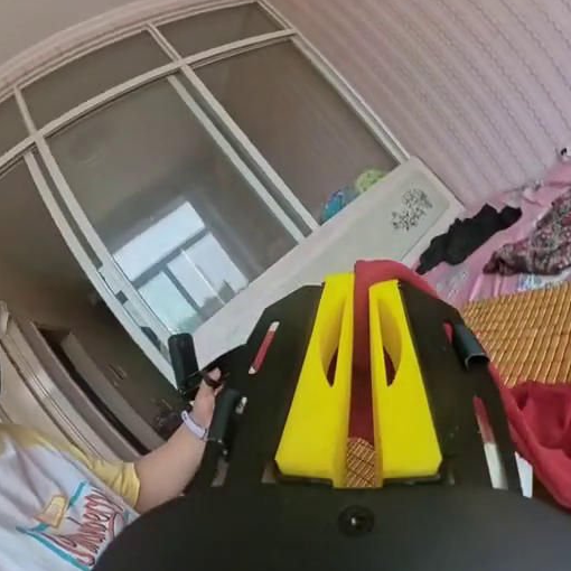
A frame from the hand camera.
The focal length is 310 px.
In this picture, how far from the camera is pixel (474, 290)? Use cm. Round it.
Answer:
About 109 cm
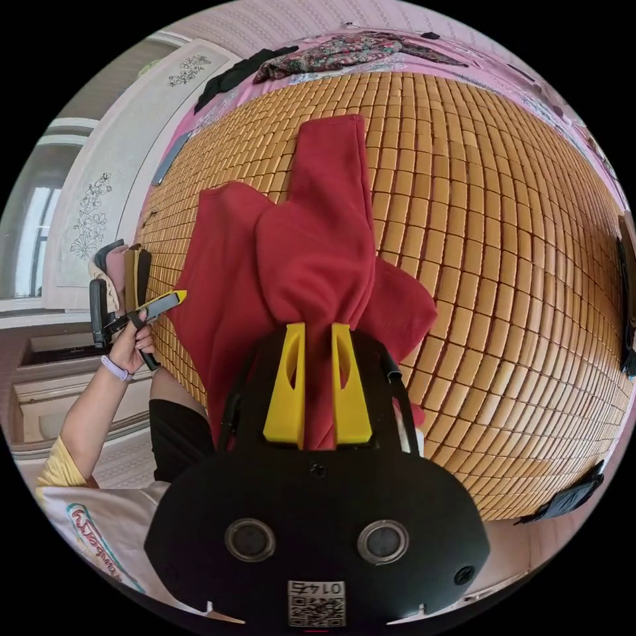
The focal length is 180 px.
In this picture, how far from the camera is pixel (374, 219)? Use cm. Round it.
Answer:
About 21 cm
